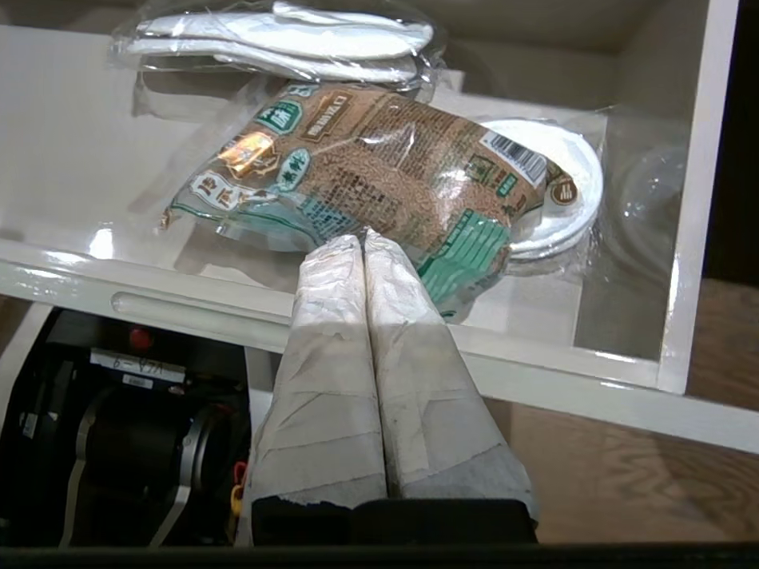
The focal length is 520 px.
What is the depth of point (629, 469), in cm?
77.7
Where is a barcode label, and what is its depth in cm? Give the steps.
Location: (525, 158)
Opposite edges: (489, 131), (544, 176)
Size in the image = √((544 - 489)² + (176 - 131)²) = 71 px
Physical size ≈ 4.9 cm
Distance = focal length · physical size / size in the image = 520 · 4.9 / 71 = 35.9 cm
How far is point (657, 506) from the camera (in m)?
0.77
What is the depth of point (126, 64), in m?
0.53
